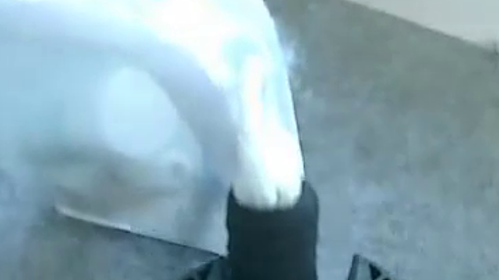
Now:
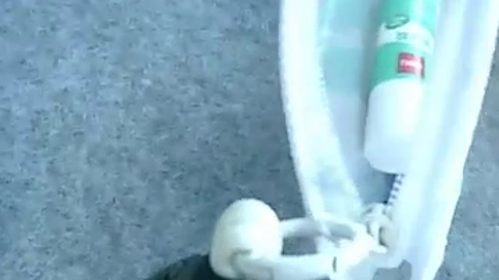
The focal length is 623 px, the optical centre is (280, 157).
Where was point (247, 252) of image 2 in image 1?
moved
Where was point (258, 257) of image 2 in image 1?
moved
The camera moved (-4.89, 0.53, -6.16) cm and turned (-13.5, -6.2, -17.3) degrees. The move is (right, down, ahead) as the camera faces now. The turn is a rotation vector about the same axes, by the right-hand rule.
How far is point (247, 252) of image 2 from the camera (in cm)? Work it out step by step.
In image 1: it moved, so can't triangulate
Depth ≈ 11.3 cm
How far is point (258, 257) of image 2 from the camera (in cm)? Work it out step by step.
In image 1: it moved, so can't triangulate
Depth ≈ 11.4 cm
